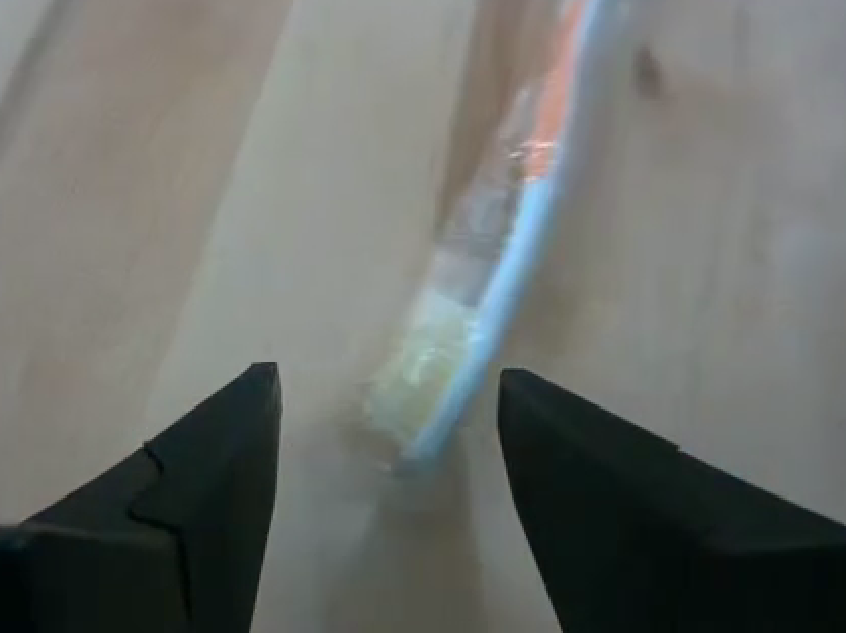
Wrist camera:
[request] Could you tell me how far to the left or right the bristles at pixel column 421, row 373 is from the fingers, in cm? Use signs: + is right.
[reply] 0.7
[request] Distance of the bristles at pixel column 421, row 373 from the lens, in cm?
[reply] 12.6
